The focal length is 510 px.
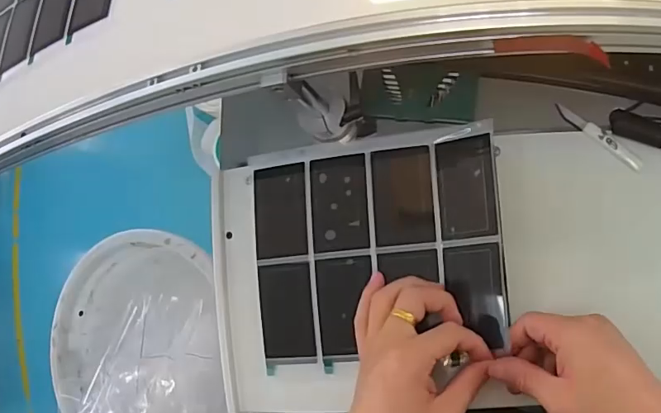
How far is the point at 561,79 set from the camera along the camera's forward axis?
0.407m

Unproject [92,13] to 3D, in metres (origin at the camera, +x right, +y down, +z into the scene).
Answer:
(-0.216, -0.174, 0.390)

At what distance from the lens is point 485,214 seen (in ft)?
1.302

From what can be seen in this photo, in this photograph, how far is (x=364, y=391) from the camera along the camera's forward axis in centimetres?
35.8

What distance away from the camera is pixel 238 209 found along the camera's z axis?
48.4 cm

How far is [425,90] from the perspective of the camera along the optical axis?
44.0 cm

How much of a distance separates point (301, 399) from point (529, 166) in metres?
0.288

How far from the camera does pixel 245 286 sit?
0.468m

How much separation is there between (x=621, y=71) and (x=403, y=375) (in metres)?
0.316

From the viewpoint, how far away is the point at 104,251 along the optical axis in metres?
0.768

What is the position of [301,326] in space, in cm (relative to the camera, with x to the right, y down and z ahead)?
(-2.8, 10.6, 44.7)

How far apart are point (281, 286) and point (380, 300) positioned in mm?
104

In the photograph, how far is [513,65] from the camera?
1.375 ft

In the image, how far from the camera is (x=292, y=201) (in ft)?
1.527

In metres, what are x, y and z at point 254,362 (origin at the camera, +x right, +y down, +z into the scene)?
(-0.075, 0.141, 0.457)
